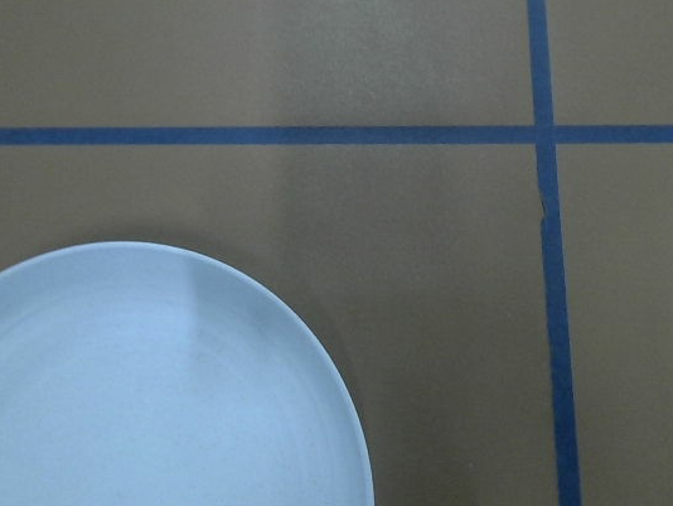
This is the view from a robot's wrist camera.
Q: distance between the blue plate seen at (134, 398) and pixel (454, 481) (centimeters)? Estimated: 15.7 cm.
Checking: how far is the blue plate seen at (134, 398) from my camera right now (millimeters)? Maybe 283 mm.
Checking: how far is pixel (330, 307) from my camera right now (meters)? Close to 0.293 m.
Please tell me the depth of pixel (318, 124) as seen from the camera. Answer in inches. 12.3 in.
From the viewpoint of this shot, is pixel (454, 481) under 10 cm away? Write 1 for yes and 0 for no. 0
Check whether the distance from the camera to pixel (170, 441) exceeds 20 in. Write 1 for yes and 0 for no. 0
